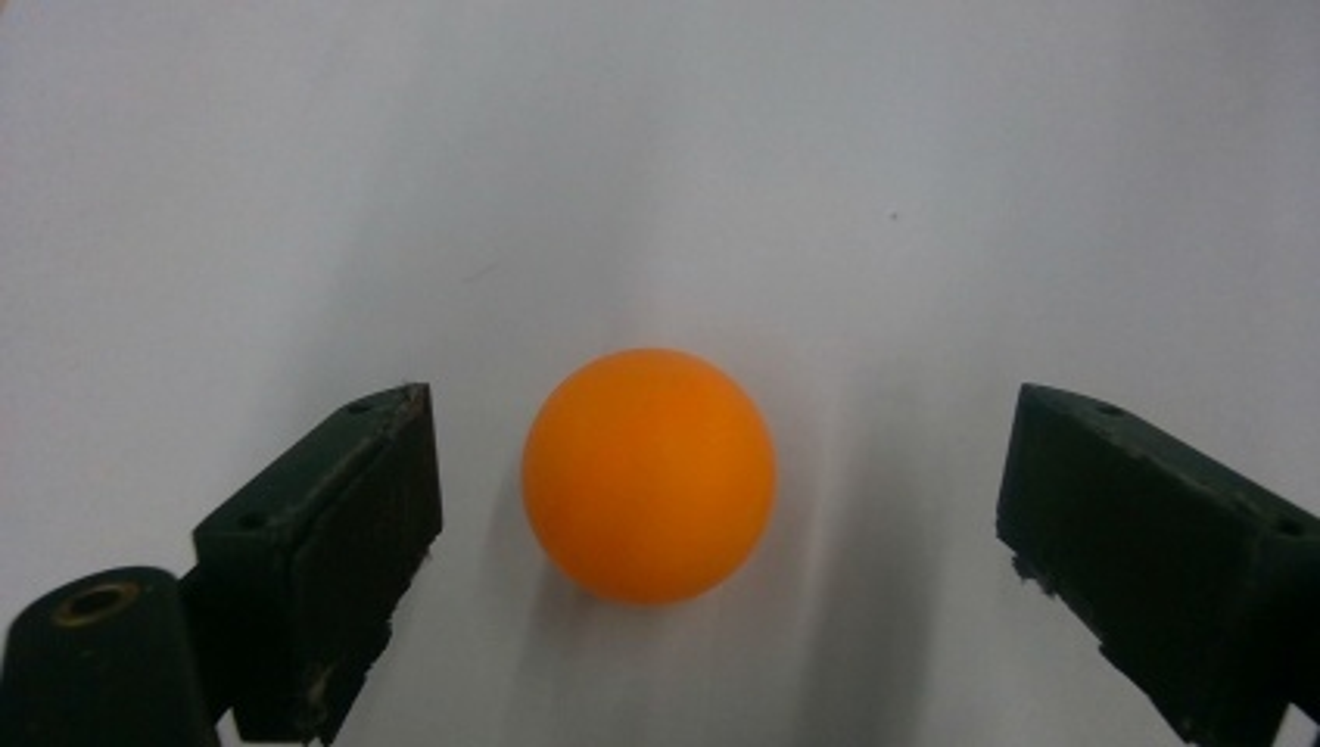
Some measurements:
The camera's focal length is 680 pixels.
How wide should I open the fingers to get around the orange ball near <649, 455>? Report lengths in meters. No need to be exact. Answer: 0.04 meters
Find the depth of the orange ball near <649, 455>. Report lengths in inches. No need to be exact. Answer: 4 inches
